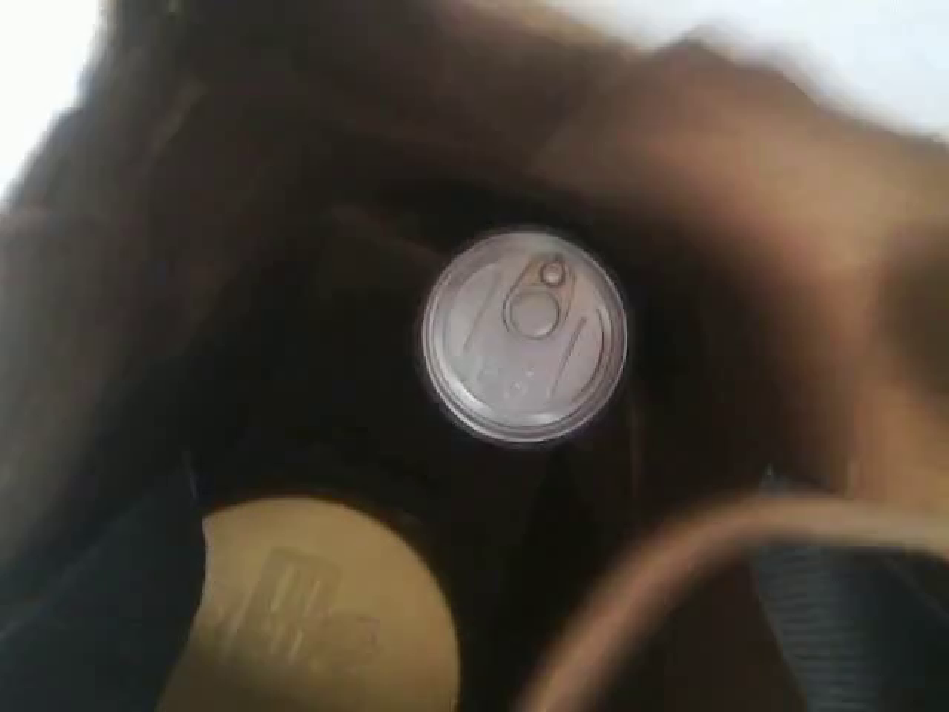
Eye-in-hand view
Q1. What's the spacing between the jaw tips and the silver-lidded can near x=525, y=322 (cm)?
A1. I'd put it at 12.6 cm.

